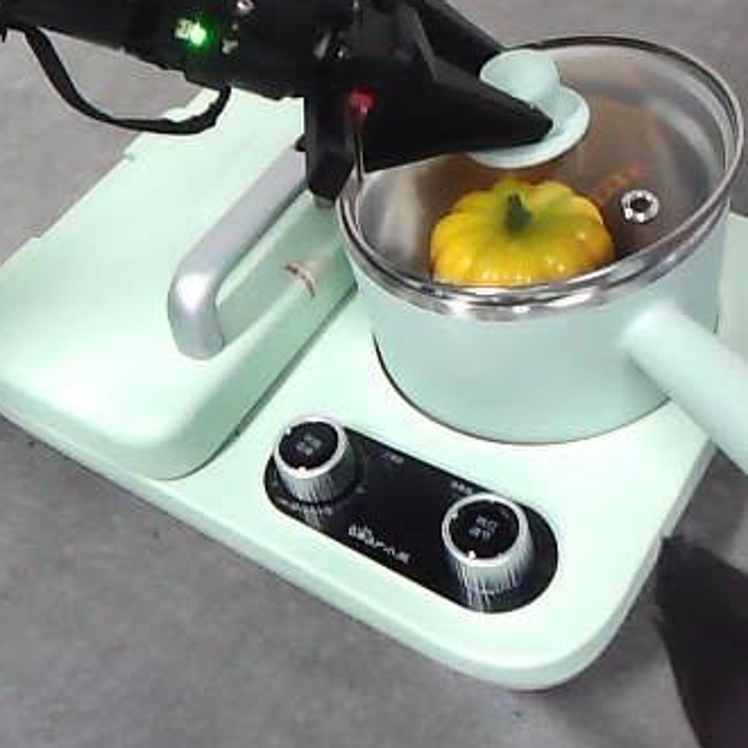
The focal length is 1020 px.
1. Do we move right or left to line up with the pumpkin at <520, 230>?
right
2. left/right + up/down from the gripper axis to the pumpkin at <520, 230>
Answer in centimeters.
right by 10.6 and down by 4.8
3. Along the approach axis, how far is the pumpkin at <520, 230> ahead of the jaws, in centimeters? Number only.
32.5
